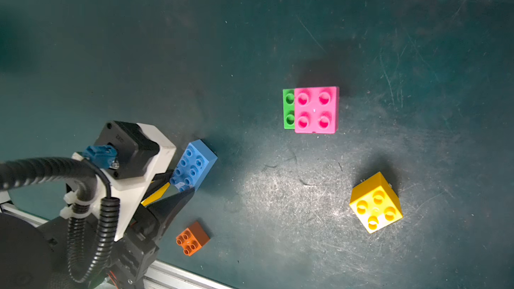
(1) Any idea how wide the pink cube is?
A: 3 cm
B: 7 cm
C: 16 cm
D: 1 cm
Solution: A
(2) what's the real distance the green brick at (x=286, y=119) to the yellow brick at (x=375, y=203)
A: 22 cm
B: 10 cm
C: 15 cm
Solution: B
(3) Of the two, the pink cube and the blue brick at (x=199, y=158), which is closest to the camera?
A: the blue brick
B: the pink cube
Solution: B
